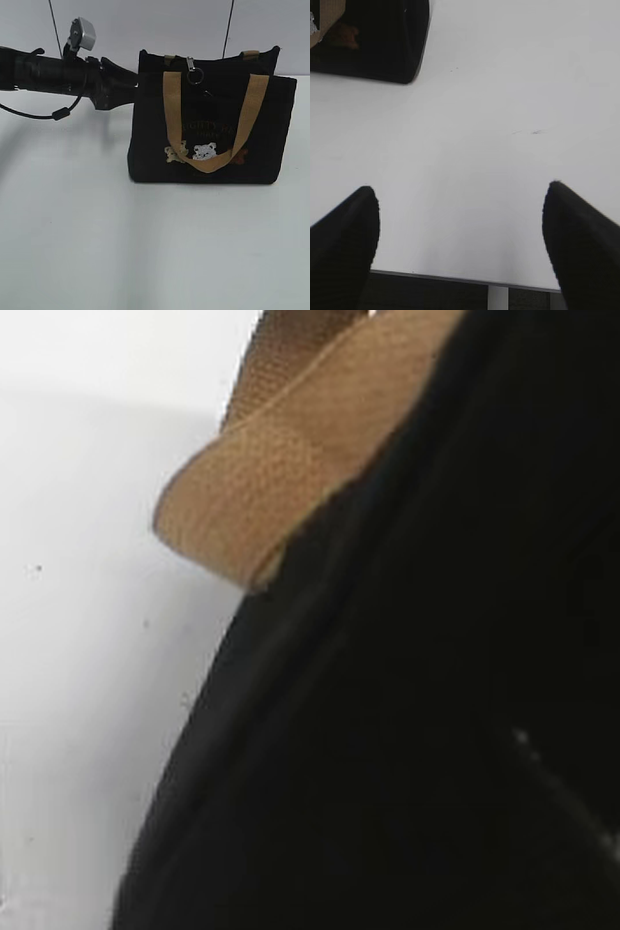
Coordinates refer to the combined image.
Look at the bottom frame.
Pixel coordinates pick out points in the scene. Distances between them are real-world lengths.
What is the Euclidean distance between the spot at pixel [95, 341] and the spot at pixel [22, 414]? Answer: 5.8 cm
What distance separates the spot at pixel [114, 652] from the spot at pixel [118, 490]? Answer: 7.2 cm
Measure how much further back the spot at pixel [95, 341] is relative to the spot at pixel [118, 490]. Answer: 6.5 cm
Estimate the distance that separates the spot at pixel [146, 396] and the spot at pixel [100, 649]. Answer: 12.9 cm
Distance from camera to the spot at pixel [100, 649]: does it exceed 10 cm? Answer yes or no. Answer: yes
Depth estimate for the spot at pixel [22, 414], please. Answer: 38.3 cm
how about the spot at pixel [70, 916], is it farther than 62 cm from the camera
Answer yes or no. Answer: no
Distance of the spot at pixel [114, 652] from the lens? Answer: 30.8 cm
